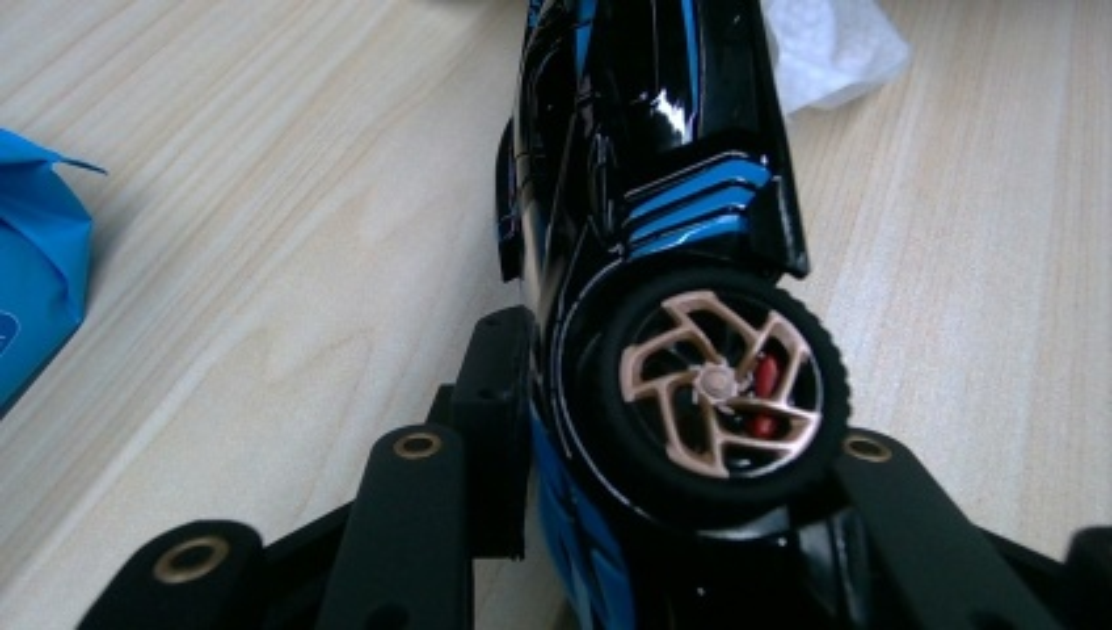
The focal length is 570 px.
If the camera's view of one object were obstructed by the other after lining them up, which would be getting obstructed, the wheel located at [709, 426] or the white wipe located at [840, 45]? the white wipe
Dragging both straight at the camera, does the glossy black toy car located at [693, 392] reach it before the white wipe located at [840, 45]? yes
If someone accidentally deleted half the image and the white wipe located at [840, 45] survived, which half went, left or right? left
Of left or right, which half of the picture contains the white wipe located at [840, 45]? right
